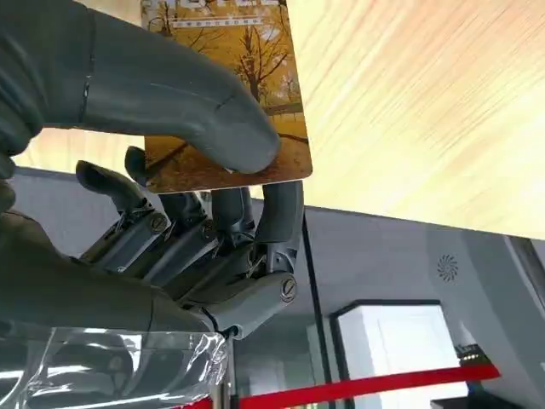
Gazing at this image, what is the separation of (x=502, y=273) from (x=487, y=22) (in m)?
1.194

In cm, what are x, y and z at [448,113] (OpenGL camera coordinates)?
(12.4, 6.4, -26.1)

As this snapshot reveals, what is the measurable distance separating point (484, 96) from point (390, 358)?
323.6 cm

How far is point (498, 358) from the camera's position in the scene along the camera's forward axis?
3.481 feet

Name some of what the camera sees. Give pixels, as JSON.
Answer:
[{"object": "card", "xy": [280, 81]}]

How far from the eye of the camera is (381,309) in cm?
327.7

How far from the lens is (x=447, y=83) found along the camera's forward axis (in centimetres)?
23.4

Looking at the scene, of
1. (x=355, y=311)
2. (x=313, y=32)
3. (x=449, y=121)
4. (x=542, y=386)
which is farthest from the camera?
(x=355, y=311)

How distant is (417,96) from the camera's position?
240 mm

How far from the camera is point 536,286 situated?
1.521 m

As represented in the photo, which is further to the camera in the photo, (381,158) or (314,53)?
(381,158)

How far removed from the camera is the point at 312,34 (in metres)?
0.188

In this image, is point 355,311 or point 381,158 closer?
point 381,158

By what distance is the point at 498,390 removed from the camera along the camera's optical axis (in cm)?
104.9

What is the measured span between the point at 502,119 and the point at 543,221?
0.245 meters

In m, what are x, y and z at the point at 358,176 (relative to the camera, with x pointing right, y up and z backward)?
(0.074, 0.024, -0.318)

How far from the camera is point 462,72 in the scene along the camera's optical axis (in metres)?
0.227

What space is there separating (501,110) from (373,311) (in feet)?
10.650
